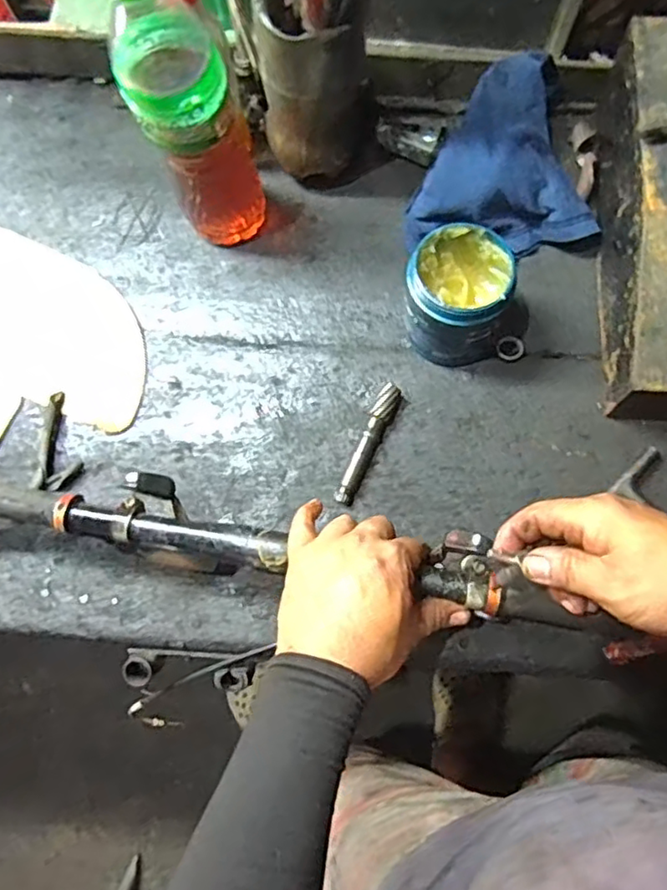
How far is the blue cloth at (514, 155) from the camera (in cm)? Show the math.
Edges: (517, 54), (517, 257)
Physical span ≈ 20.1 cm
Span in pixels = 257 − 54 = 203 px
Focal length ≈ 630 px
Distance = focal length × physical span ÷ span in pixels = 630 × 20.1 ÷ 203 = 62.4 cm
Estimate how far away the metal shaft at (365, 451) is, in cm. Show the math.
Edges: (396, 385), (337, 503)
Physical span ≈ 12.2 cm
Span in pixels = √((396 − 337)² + (503 − 385)²) = 132 px
Distance = focal length × physical span ÷ span in pixels = 630 × 12.2 ÷ 132 = 58.2 cm
